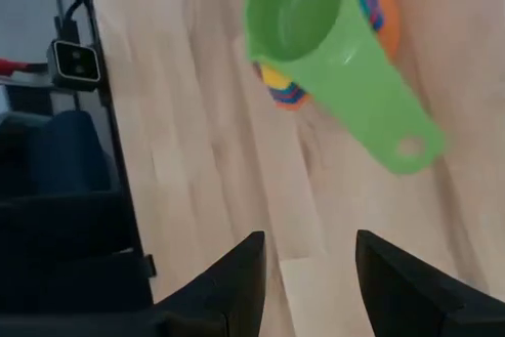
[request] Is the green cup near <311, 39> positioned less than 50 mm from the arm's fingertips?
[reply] Nope
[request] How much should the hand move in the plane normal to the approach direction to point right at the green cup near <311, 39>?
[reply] 4 mm right; 66 mm up
